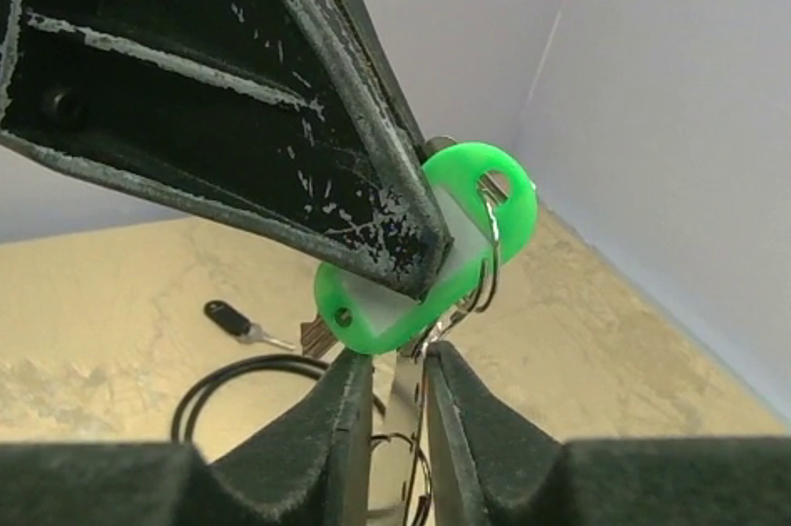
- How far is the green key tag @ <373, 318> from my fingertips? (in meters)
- Distance from the claw tips to the green key tag @ <373, 318> is estimated at 0.017 meters.
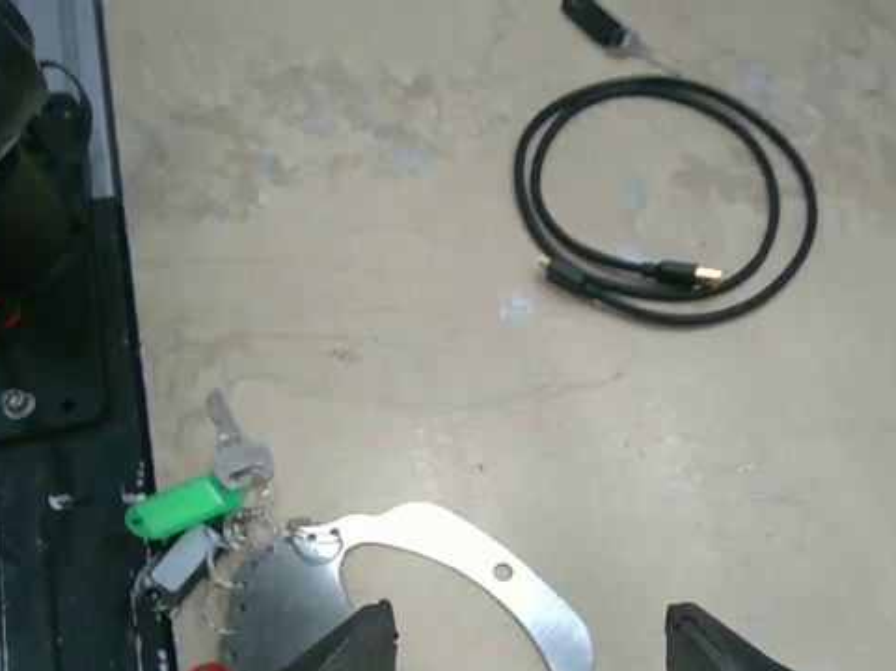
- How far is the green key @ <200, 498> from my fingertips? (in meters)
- Distance from the claw tips to the green key @ <200, 498> is estimated at 0.242 meters.
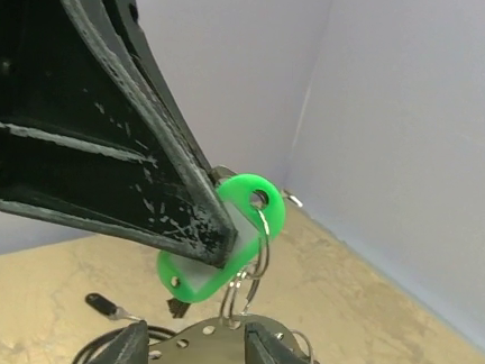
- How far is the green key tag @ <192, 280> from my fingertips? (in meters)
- Distance from the claw tips to the green key tag @ <192, 280> is estimated at 0.011 meters.
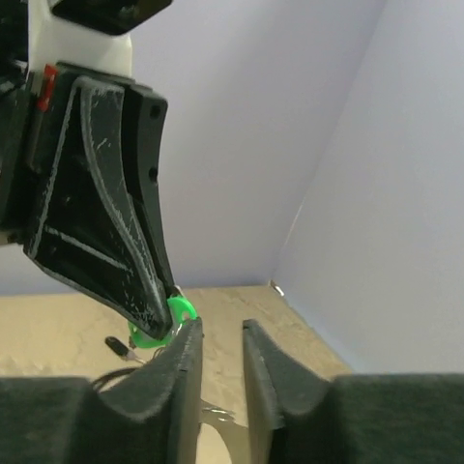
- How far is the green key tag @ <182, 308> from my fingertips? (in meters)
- Distance from the claw tips to the green key tag @ <182, 308> is estimated at 0.060 meters.
